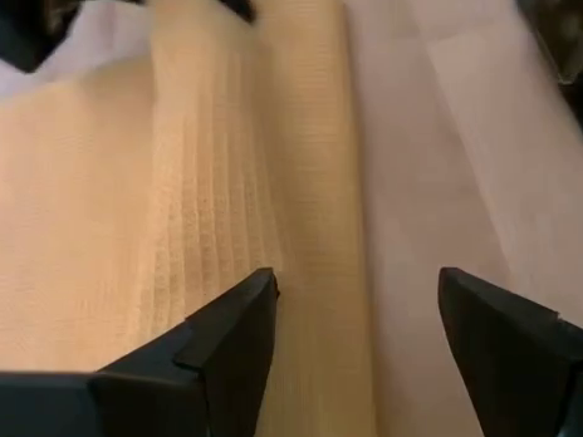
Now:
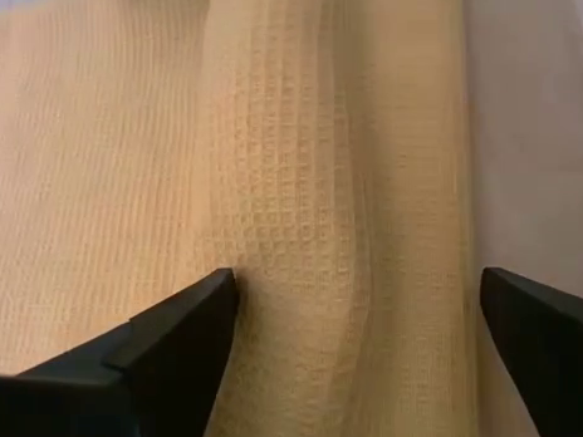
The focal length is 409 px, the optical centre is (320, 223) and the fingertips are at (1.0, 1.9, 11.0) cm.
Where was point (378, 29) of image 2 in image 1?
[287, 110]
